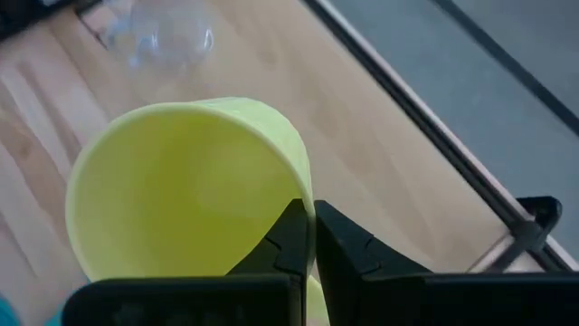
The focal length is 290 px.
1. depth from camera for pixel 98,141
Approximately 9.7 cm
2. Does pixel 19,77 fall at a range of less than 20 cm from the camera? Yes or no?
No
3. Figure out the depth difference between pixel 509,93 and the closer pixel 450,133
Approximately 90.4 cm
